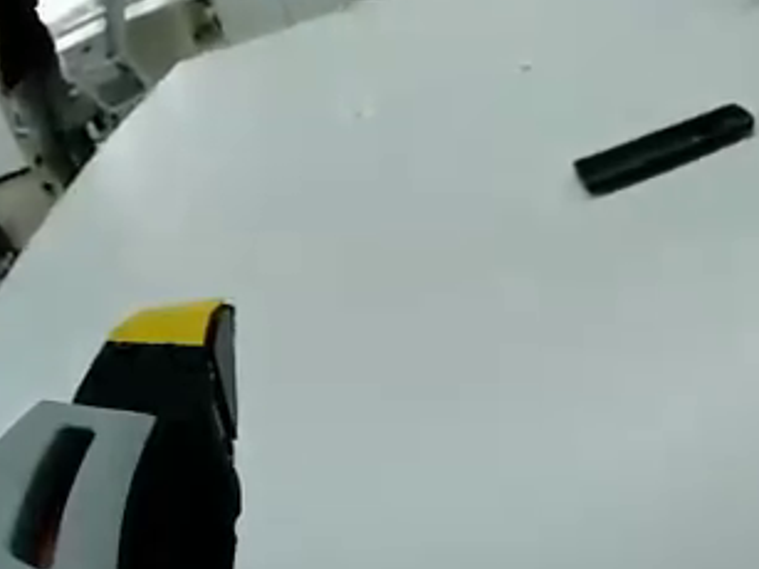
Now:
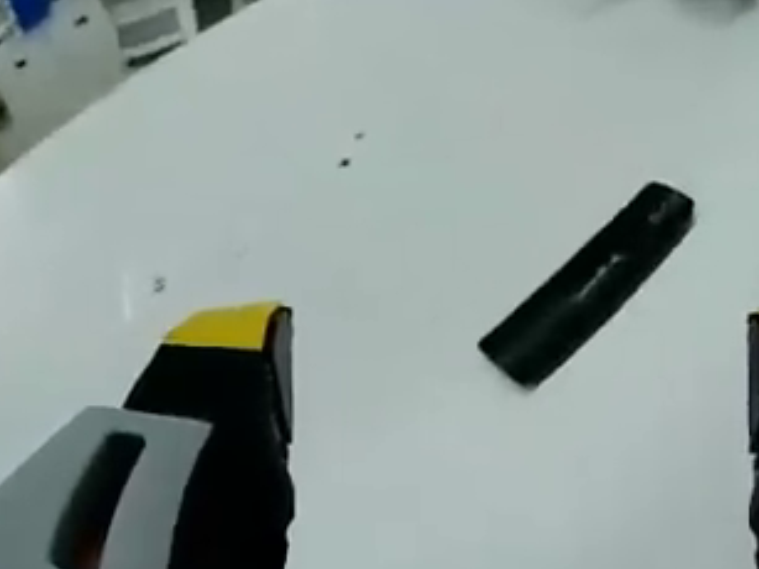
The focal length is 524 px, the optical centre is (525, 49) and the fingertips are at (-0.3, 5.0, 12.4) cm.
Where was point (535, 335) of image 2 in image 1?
[617, 164]
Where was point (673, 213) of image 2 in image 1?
[741, 125]
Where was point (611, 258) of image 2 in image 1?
[690, 137]
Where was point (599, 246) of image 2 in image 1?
[683, 128]
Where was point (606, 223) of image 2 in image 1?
[693, 117]
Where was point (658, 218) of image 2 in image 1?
[730, 124]
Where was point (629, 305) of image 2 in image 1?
[694, 164]
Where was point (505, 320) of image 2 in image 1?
[601, 154]
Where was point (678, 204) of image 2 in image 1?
[746, 120]
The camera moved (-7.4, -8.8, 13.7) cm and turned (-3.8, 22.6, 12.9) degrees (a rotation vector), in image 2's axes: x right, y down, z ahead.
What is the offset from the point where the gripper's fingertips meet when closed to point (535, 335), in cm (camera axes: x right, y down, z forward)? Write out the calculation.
Same point in image 1: (617, 164)
Lens distortion: too large to triangulate
Depth by eye ≈ 24.6 cm
Right of the camera ≈ 0.5 cm
Down from the camera ≈ 15.0 cm
Offset = (right, down, depth) - fingertips = (0.5, 15.0, 24.6) - (-0.3, 5.0, 12.4) = (0.8, 10.0, 12.2) cm
Between the fingers? no
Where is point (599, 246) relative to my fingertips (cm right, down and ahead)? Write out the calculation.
Same point in image 1: (683, 128)
Lens distortion: small
Corrected for the turn = (683, 128) rotated by (3.8, -22.6, -12.9) degrees = (482, 77)
Shift in y = 77 - 246 = -169 px
Pixels from centre = 77 - 49 = 28 px
Depth = (focal length · move down - pixels from centre · move ahead) / shift = (524 · (-8.8) - 28 · 13.7) / (-169) = (-4611.2 - 383.6) / (-169) = -4994.8 / (-169) = 29.6 cm
Right of the camera ≈ 4.4 cm
Down from the camera ≈ 11.7 cm
Offset = (right, down, depth) - fingertips = (4.4, 11.7, 29.6) - (-0.3, 5.0, 12.4) = (4.7, 6.7, 17.2) cm
Between the fingers? no
